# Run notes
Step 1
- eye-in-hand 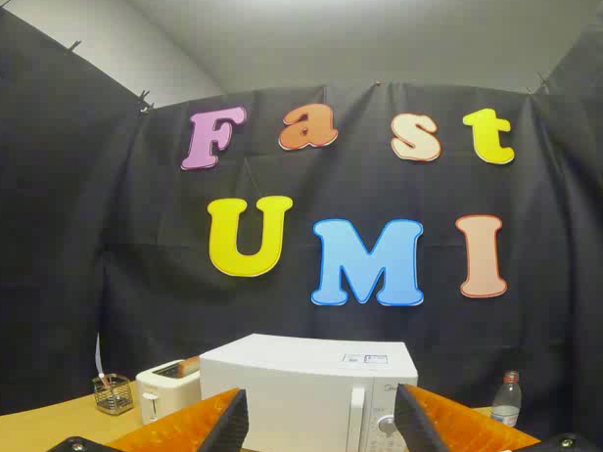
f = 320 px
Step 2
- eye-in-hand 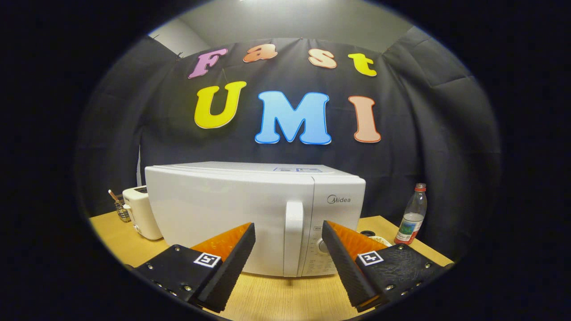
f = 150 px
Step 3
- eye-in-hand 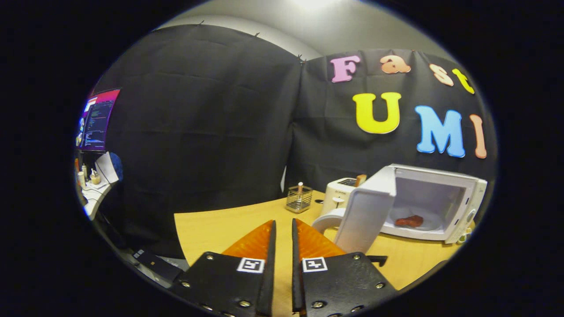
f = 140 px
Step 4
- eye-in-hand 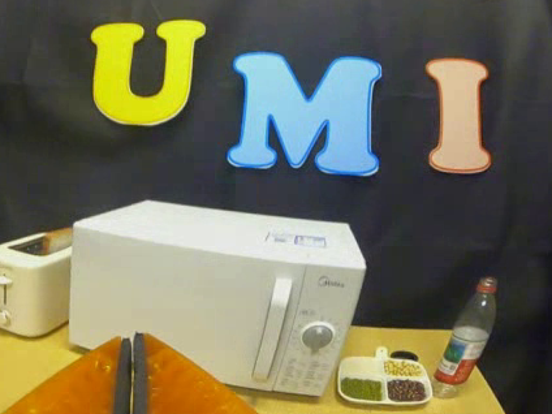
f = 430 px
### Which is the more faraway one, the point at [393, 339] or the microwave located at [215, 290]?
the point at [393, 339]

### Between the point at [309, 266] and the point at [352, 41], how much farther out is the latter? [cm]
around 41.7 cm

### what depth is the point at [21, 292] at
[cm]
around 54.8 cm

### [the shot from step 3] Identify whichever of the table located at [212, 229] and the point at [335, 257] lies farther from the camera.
the table located at [212, 229]

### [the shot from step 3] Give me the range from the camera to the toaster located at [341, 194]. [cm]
around 36.1 cm

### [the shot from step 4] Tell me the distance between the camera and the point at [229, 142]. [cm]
around 95.6 cm

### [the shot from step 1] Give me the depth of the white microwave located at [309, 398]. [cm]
around 45.8 cm

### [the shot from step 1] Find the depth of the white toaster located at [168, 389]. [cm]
around 51.3 cm

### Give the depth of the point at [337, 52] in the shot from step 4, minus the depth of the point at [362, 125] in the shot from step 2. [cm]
30.1 cm

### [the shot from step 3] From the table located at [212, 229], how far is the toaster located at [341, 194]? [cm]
around 36.9 cm

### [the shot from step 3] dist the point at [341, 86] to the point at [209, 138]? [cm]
around 95.3 cm

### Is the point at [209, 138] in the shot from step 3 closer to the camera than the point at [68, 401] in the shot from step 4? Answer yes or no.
no

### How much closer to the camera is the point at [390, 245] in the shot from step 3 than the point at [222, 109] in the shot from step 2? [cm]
38.6 cm

